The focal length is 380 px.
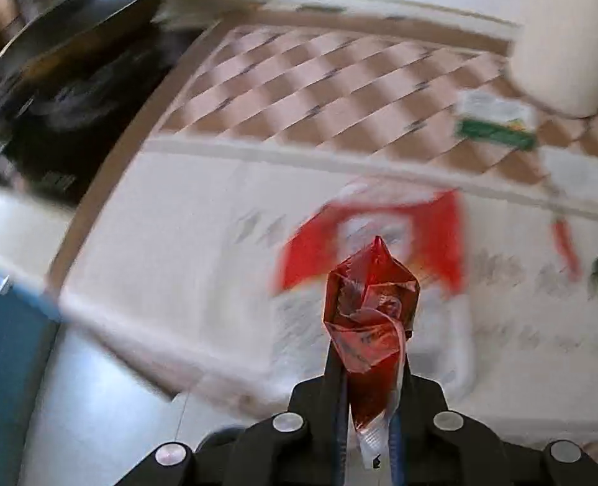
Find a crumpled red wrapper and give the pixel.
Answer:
(369, 318)

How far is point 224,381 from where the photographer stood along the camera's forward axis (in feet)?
1.036

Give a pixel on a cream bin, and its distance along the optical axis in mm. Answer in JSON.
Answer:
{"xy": [577, 45], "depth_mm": 314}

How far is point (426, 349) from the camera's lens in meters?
0.283

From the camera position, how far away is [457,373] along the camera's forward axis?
272 millimetres

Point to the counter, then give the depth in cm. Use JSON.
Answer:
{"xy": [175, 262], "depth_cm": 36.0}

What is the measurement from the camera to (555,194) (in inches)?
13.64

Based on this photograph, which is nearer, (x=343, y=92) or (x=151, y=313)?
(x=151, y=313)

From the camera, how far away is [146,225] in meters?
0.388

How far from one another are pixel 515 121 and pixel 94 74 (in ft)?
1.831

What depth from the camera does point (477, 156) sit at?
385mm

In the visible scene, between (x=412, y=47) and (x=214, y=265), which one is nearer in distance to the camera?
(x=214, y=265)

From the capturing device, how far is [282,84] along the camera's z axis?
1.582ft

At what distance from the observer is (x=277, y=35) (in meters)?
0.554

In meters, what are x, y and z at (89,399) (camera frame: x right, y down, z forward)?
(-0.730, 0.512, 1.063)

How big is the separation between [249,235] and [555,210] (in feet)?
1.056

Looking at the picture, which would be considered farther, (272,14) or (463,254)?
(272,14)

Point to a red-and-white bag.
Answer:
(377, 246)

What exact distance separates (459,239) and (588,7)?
0.315 meters

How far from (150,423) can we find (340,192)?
1.007 meters

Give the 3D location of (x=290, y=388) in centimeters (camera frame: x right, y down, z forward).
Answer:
(-1.0, 11.7, 29.2)
